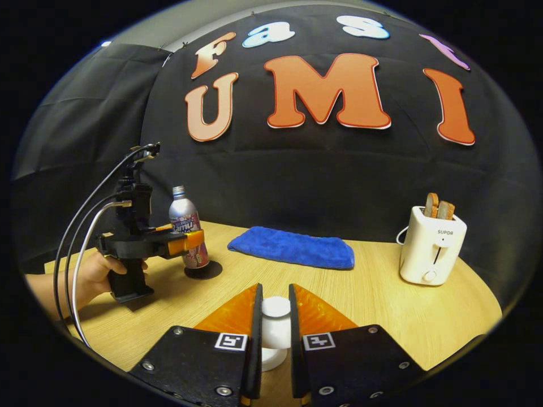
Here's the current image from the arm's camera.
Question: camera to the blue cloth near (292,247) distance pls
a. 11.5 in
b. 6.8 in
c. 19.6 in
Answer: c

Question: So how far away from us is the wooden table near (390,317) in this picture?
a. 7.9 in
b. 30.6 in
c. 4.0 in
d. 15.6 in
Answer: a

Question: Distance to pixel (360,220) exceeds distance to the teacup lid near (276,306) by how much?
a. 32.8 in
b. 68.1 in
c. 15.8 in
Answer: c

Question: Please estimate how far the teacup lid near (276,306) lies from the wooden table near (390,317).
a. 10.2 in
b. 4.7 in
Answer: a

